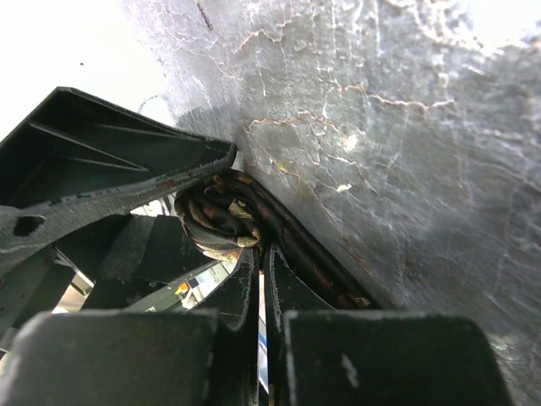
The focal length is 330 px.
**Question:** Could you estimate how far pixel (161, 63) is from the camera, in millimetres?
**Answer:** 180 mm

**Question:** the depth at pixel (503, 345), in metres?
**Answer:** 0.071 m

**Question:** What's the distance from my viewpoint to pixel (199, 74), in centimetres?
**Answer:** 14.2 cm

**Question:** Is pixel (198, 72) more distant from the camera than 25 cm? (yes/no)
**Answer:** no

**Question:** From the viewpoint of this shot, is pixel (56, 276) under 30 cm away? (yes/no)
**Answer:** yes

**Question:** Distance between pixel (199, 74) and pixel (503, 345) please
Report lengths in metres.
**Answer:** 0.138 m

